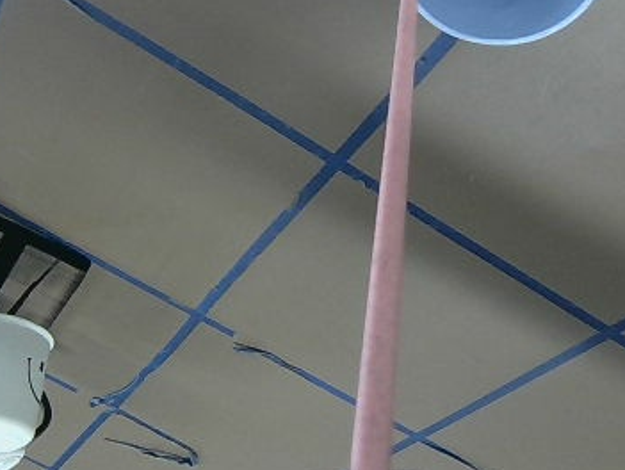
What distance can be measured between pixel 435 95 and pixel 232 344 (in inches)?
13.47

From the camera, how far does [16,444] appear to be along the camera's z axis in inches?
25.27

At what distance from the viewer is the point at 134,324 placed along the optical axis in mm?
753

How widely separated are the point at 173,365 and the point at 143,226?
19.7 cm

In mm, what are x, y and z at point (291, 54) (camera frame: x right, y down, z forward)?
(-13, -108, 489)

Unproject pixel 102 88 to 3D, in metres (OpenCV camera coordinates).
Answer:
(-0.141, -0.099, 0.548)

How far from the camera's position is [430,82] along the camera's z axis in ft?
1.575

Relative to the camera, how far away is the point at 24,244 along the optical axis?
0.678 metres

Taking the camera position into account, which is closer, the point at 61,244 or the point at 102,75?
the point at 102,75

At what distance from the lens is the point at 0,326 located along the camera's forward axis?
64.0 cm

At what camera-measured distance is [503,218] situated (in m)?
0.544

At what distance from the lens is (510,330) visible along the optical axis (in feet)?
2.058

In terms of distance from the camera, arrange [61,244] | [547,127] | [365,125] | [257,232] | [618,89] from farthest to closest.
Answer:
[61,244]
[257,232]
[365,125]
[547,127]
[618,89]

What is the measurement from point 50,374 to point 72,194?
30.4 cm

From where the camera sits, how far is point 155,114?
0.553 meters

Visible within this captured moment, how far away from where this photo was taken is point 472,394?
0.702 m

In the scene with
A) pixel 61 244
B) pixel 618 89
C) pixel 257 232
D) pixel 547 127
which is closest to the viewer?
pixel 618 89

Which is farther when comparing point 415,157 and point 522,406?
point 522,406

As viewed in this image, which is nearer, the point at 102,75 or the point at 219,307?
the point at 102,75

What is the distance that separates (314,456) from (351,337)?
0.227 metres

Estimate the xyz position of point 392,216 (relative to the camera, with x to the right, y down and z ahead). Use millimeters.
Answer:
(19, -4, 194)

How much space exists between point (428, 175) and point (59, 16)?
0.254 m

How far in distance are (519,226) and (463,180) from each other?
52mm
